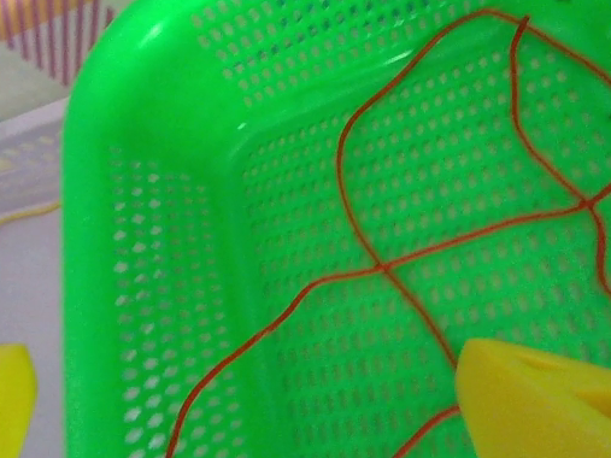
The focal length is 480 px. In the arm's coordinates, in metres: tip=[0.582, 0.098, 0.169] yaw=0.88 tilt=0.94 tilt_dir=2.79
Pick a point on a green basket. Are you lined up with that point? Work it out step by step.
Green basket: at (98, 198)
Spot straight below the gripper: (377, 378)
Gap right in the picture ≈ -0.095 m
Gap up in the picture ≈ 0.074 m
Picture right, in the arm's axes = (cos(yaw), sin(yaw)) = (cos(0.88), sin(0.88)) = (0.637, 0.771)
Picture up, in the arm's axes = (-sin(yaw), cos(yaw)) = (-0.771, 0.637)
Move = gap right × picture right + gap up × picture up = -0.095 × (0.637, 0.771) + 0.074 × (-0.771, 0.637) = (-0.118, -0.026) m
New position = tip + move = (0.582, 0.098) + (-0.118, -0.026) = (0.464, 0.072) m
Length of the move = √((-0.118)² + (-0.026)²) = 0.121 m
Lined up (within 0.02 m)? 0.121 ≥ 0.02, so no
